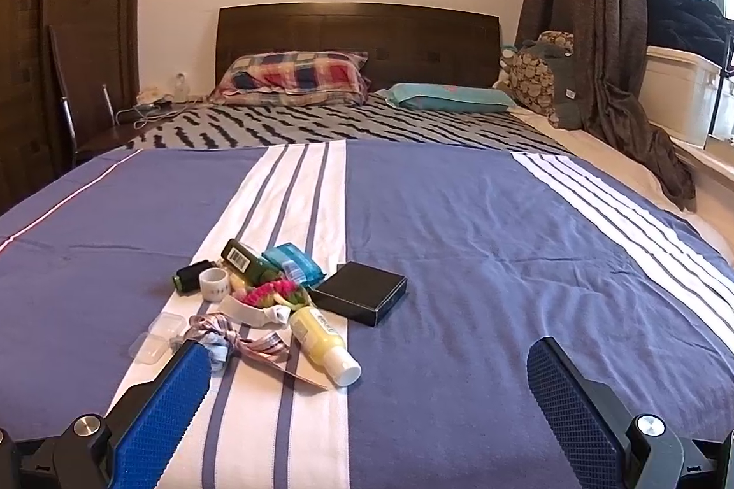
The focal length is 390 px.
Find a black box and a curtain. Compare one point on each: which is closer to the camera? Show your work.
Black box: at (362, 292), depth ≈ 38.7 cm
Curtain: at (590, 9), depth ≈ 119.1 cm
Compare the depths: 38.7 < 119.1
Closer: black box
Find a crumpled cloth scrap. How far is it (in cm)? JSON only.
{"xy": [233, 340], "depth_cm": 32.0}
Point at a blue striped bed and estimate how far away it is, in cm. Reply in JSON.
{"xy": [526, 263], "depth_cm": 49.0}
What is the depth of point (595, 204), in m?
0.712
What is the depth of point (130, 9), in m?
1.671
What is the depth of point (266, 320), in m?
0.363
